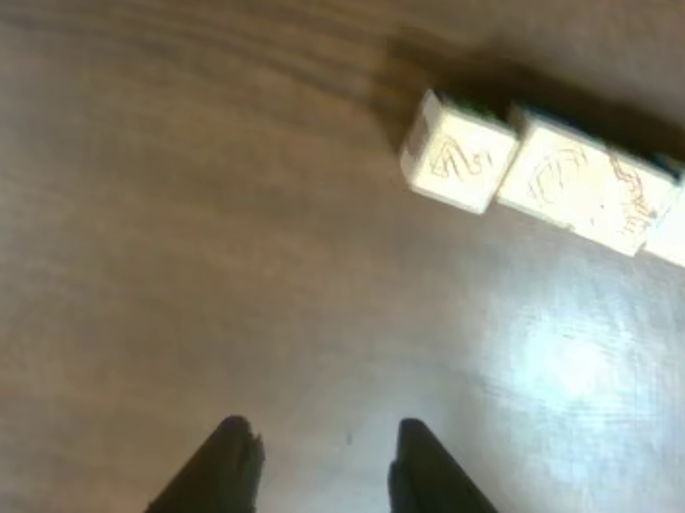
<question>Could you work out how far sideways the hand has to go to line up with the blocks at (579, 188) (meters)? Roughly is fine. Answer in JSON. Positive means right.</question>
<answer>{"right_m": 0.09}</answer>
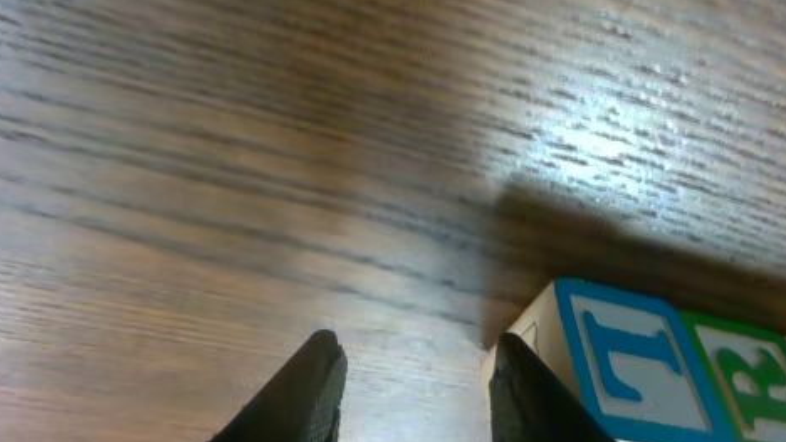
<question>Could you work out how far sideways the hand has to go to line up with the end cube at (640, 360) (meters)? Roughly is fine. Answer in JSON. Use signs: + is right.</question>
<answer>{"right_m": 0.04}</answer>
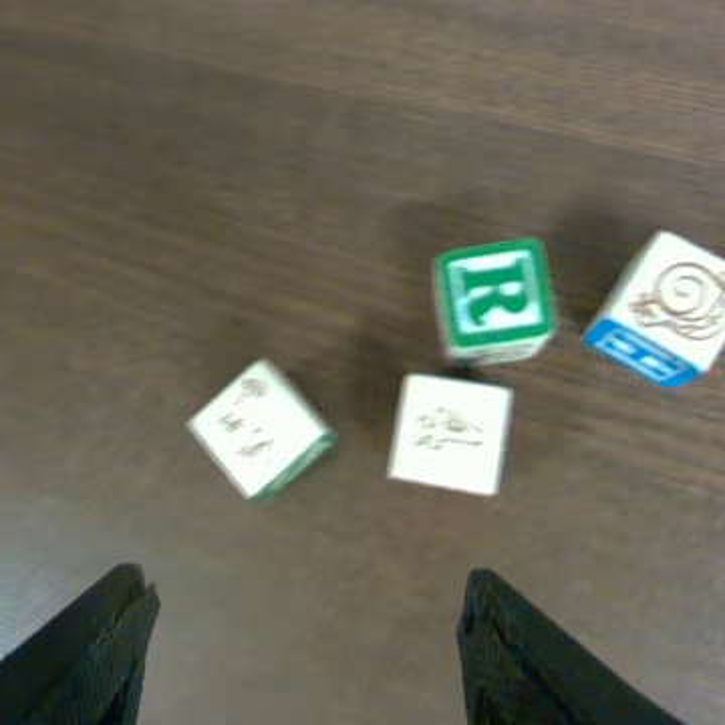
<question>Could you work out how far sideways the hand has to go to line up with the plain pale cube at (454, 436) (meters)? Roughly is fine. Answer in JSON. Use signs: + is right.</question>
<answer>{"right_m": 0.04}</answer>
